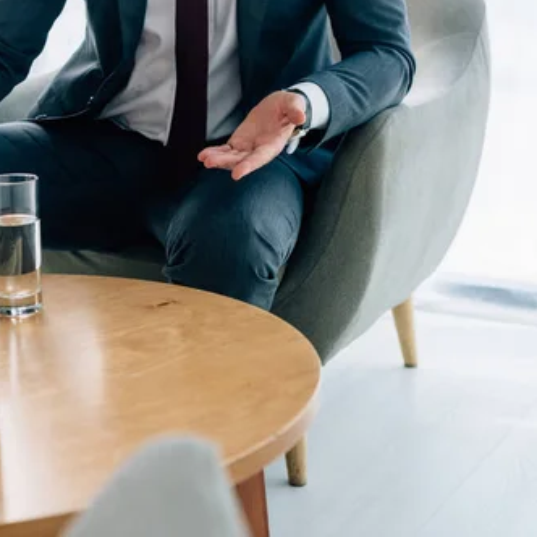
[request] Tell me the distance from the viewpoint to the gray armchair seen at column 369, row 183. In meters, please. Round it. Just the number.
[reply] 2.3
